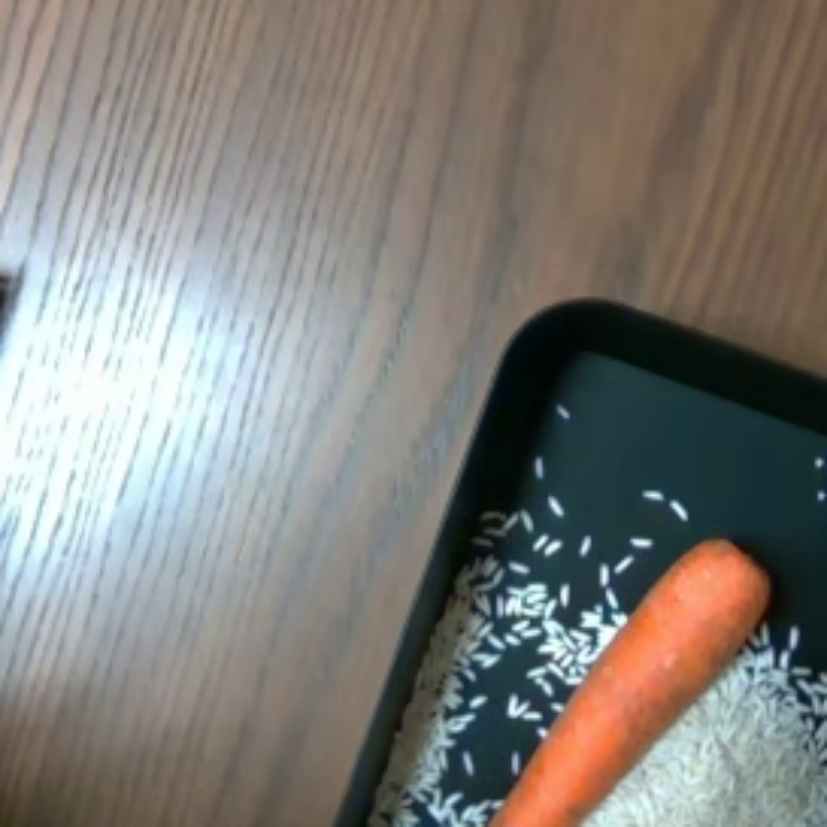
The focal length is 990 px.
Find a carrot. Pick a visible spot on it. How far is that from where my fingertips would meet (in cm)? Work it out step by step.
Where the fingertips would meet: at (439, 811), depth ≈ 9.5 cm
Carrot: at (674, 646), depth ≈ 27.7 cm
Forward = object depth - fingertip depth = 27.7 - 9.5 = 18.2 cm
Right of the fingertips ≈ 6.4 cm
Down from the fingertips ≈ 1.8 cm
Straight-line distance = sqrt(forward^2 + right^2 + down^2) = sqrt(18.2^2 + 6.4^2 + 1.8^2) = 19.4 cm
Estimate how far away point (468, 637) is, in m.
0.31
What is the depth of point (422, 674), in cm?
30.7
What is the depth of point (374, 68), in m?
0.30
